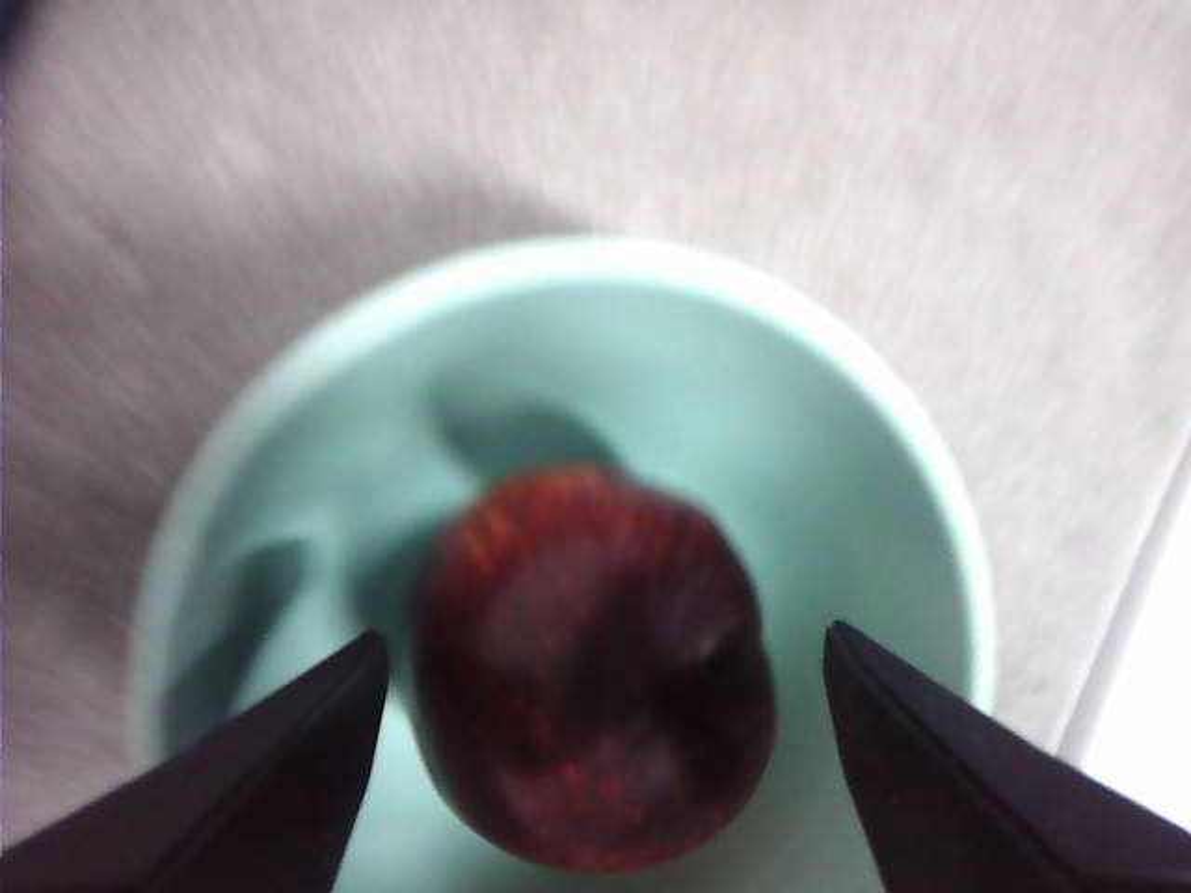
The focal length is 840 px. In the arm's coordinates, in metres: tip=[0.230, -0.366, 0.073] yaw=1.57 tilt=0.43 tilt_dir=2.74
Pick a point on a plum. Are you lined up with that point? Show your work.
Plum: at (594, 691)
Spot straight below the gripper: (616, 650)
Error right in the image ≈ -0.007 m
Error up in the image ≈ -0.001 m
Image right, in the arm's axes = (cos(yaw), sin(yaw)) = (cos(1.57), sin(1.57)) = (0.001, 1.000)
Image up, in the arm's axes = (-sin(yaw), cos(yaw)) = (-1.000, 0.001)
Move = error right × image right + error up × image up = -0.007 × (0.001, 1.000) + (-0.001) × (-1.000, 0.001) = (0.001, -0.007) m
New position = tip + move = (0.230, -0.366) + (0.001, -0.007) = (0.231, -0.373) m
Distance to move = √(0.001² + (-0.007)²) = 0.007 m
Lined up (within 0.02 m)? 0.007 < 0.02, so yes
